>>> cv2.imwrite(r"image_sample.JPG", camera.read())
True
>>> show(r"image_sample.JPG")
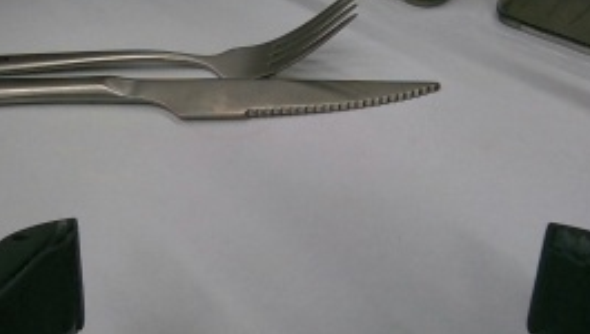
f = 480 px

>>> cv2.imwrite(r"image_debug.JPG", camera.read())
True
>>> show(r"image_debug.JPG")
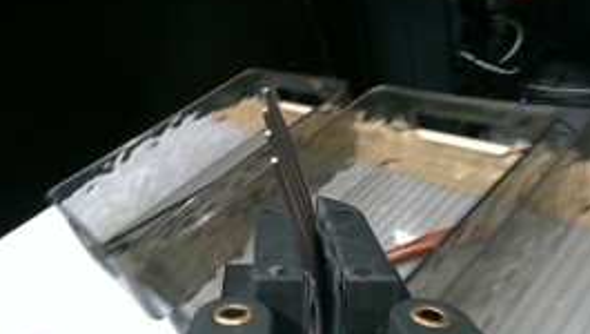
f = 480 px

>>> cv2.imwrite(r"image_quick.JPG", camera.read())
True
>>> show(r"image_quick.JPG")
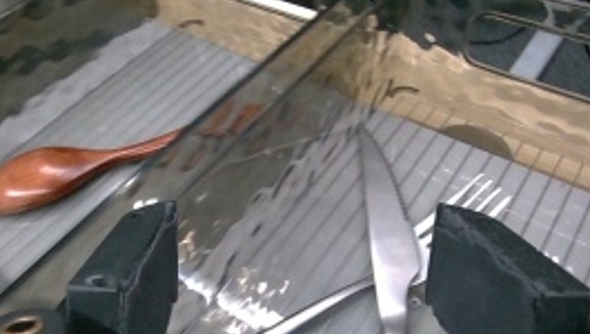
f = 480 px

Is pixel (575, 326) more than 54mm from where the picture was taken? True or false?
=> true
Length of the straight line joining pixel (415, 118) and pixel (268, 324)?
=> Straight-line distance, pixel (415, 118) to pixel (268, 324): 151mm.
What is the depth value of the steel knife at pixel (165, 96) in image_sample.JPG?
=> From where the picture was taken, the steel knife at pixel (165, 96) in image_sample.JPG is about 186mm away.
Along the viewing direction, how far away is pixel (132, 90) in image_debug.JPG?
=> Seen from the camera, pixel (132, 90) in image_debug.JPG lies at a depth of 1201mm.
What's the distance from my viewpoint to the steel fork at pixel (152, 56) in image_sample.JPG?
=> The steel fork at pixel (152, 56) in image_sample.JPG lies at roughly 203mm from the camera.
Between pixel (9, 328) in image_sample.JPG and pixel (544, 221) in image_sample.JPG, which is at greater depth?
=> Of pixel (9, 328) in image_sample.JPG and pixel (544, 221) in image_sample.JPG, the one sitting further away is pixel (544, 221) in image_sample.JPG.
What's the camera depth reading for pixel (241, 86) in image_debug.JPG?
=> Measured from the camera, pixel (241, 86) in image_debug.JPG is 553mm away.
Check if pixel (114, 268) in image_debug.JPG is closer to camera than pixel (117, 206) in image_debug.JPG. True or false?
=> true
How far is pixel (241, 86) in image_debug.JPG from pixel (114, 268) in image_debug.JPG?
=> The estimated distance from pixel (114, 268) in image_debug.JPG to pixel (241, 86) in image_debug.JPG is 277mm.
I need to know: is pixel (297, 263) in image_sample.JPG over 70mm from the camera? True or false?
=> true
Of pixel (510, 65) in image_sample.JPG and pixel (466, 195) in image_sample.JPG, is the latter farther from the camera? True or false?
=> false
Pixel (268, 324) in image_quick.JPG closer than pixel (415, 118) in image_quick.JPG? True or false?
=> true
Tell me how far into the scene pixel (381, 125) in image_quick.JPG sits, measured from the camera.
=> The scene depth at pixel (381, 125) in image_quick.JPG is 287mm.
